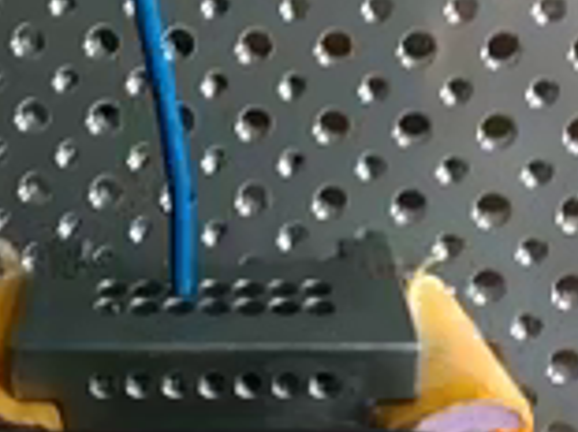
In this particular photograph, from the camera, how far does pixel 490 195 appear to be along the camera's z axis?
0.289 meters

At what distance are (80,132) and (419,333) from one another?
17.9cm

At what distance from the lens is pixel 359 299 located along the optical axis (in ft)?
0.425

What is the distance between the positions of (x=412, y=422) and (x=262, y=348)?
1.8 cm

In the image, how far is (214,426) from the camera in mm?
125

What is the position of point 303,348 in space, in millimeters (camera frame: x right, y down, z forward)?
(2, 14, 122)

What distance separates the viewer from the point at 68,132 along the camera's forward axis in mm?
293

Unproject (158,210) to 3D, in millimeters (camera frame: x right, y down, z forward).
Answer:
(-35, -1, 298)

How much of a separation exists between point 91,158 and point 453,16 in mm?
100

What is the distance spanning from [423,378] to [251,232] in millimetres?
172

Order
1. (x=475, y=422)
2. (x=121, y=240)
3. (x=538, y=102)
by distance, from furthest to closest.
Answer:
(x=121, y=240) → (x=538, y=102) → (x=475, y=422)

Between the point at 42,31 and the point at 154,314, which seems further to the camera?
the point at 42,31

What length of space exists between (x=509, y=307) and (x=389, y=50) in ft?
0.240

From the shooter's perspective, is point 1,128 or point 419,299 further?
point 1,128

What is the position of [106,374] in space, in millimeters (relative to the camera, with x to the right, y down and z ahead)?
(-20, 17, 122)

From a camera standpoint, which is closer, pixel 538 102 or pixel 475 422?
pixel 475 422

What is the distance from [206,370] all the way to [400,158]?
0.171m

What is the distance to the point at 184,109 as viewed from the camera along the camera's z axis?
11.47 inches

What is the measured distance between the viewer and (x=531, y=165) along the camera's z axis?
0.942ft

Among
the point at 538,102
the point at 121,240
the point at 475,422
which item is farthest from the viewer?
the point at 121,240

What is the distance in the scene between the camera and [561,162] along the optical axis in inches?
11.11

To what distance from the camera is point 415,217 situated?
29.3 cm

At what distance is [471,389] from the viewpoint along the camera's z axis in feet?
0.410
